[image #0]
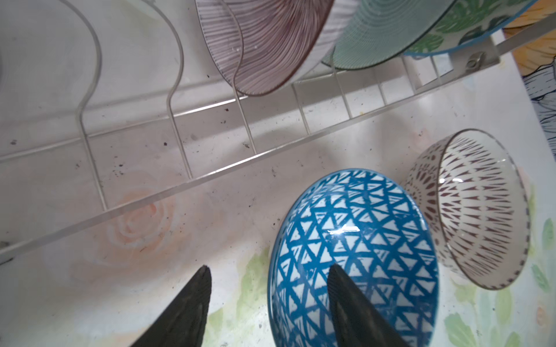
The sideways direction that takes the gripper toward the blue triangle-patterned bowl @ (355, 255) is right.
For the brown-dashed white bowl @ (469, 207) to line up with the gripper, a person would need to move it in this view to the left.
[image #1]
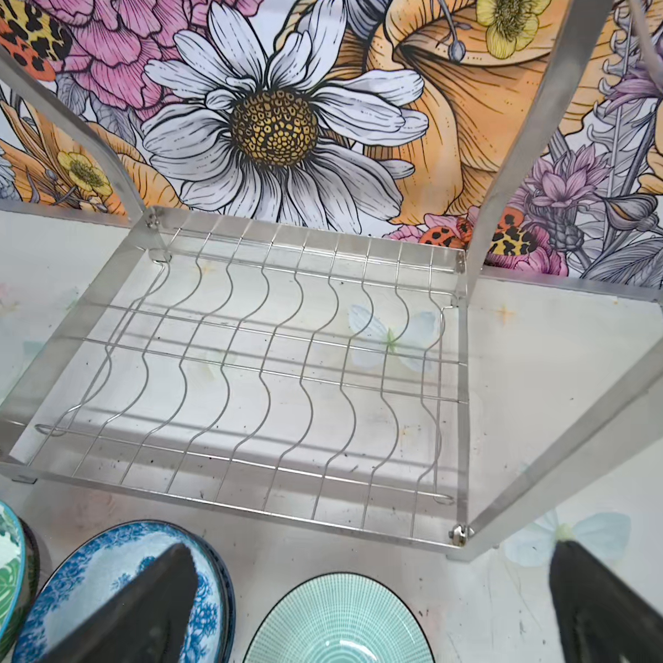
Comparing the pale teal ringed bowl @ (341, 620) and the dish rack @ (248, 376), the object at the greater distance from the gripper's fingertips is the dish rack.
